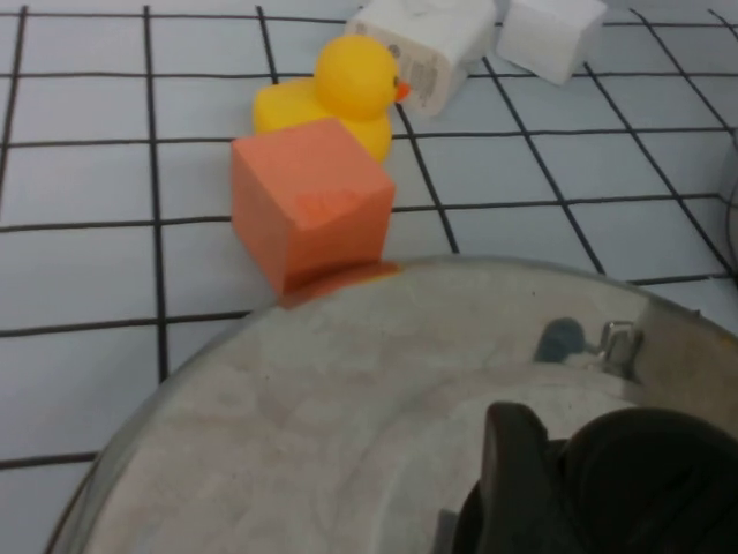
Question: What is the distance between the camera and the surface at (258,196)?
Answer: 19.8 centimeters

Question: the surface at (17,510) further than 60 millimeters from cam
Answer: Yes

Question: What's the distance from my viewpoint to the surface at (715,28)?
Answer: 37.7 centimeters

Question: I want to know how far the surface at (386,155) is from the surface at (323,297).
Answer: 10.2 centimeters

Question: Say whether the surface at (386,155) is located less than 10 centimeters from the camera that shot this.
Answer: No

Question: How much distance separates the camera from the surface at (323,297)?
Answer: 17.8 centimeters

